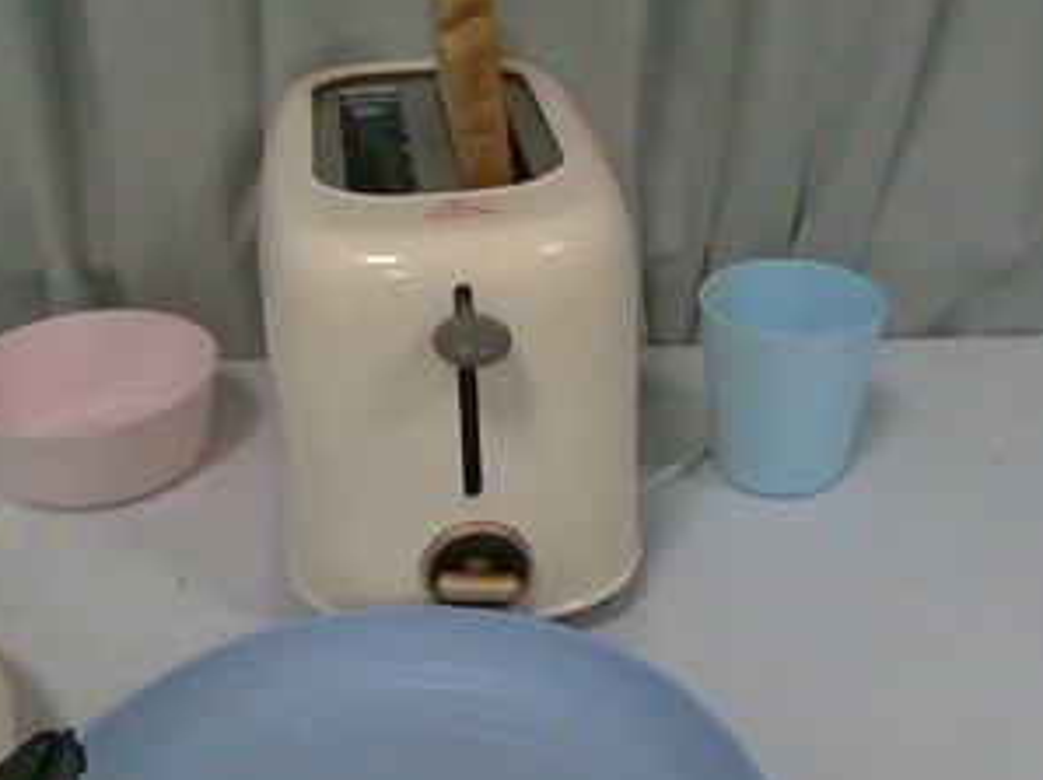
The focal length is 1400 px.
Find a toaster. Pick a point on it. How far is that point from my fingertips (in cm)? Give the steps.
Where the fingertips would meet: pixel (591, 739), depth ≈ 10.0 cm
Toaster: pixel (453, 323), depth ≈ 43.8 cm
Ahead = object depth - fingertip depth = 43.8 - 10.0 = 33.8 cm
Right of the fingertips ≈ -1.7 cm
Down from the fingertips ≈ -5.5 cm
Total distance = √(ahead² + right² + down²) = √(33.8² + (-1.7)² + (-5.5)²) = 34.3 cm
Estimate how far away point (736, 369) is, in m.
0.575
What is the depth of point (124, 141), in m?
0.632
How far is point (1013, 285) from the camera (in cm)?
70.4
